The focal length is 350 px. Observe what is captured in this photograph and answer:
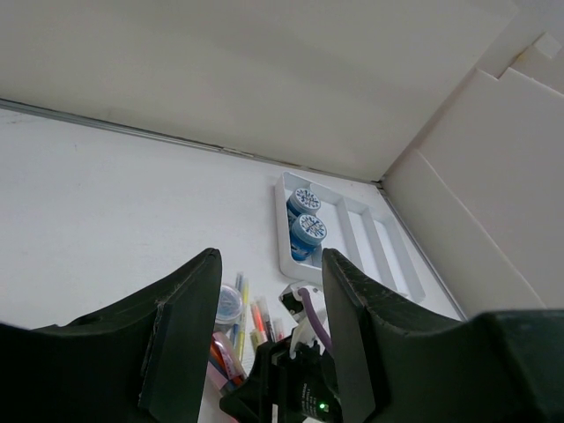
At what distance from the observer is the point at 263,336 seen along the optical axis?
0.516 meters

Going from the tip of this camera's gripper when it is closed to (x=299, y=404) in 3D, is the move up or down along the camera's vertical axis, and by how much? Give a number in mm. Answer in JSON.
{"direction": "down", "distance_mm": 170}

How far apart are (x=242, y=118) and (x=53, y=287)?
0.512 metres

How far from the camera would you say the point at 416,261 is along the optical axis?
2.910 feet

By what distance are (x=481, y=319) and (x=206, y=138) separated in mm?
804

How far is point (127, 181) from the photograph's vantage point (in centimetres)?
59.5

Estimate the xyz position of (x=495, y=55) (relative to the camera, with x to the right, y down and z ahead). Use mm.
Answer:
(548, -416, 883)

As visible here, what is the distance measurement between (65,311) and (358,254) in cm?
54.5

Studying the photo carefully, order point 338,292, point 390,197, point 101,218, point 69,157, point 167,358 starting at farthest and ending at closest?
1. point 390,197
2. point 69,157
3. point 101,218
4. point 338,292
5. point 167,358

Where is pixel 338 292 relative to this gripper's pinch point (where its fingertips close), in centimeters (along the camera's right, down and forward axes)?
(2.2, 0.6, -4.7)

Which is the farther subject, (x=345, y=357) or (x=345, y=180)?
(x=345, y=180)

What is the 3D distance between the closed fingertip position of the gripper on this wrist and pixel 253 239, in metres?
0.502

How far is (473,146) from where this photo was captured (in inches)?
34.97

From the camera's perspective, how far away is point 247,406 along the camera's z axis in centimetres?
37.5

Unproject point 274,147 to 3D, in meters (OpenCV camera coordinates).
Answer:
(-0.025, -0.174, 0.873)

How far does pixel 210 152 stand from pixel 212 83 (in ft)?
0.484

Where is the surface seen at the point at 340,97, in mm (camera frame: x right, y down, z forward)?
(134, -284, 821)

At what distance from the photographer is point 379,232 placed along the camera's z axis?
885 mm

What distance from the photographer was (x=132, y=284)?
0.475 meters

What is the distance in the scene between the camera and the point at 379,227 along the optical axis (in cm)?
90.3

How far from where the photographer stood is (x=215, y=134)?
2.587 feet

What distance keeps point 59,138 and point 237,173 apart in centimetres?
33.8

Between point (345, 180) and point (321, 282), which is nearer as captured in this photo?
point (321, 282)

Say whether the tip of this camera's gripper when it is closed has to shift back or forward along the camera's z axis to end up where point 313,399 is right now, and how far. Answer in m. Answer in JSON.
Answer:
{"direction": "forward", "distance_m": 0.183}

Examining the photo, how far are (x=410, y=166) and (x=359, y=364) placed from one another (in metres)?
1.061

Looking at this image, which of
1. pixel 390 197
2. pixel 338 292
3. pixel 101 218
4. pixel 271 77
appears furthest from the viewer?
pixel 390 197

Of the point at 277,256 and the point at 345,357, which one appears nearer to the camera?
the point at 345,357
